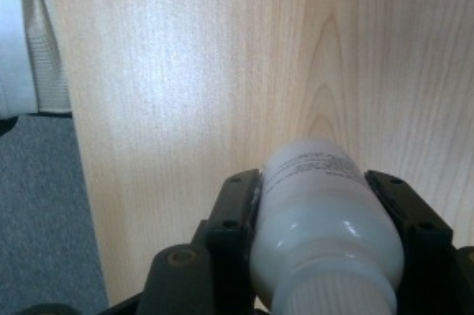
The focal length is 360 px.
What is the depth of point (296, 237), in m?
0.072
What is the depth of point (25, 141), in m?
0.786
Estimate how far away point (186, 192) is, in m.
0.196
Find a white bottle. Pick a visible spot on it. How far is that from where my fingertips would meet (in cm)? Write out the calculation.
Where the fingertips would meet: at (304, 205), depth ≈ 11.2 cm
White bottle: at (327, 253), depth ≈ 6.7 cm
Forward = object depth − fingertip depth = 6.7 − 11.2 = -4.5 cm
Right of the fingertips ≈ 0.1 cm
Down from the fingertips ≈ 0.6 cm
Distance = √(forward² + right² + down²) = √((-4.5)² + 0.1² + 0.6²) = 4.5 cm
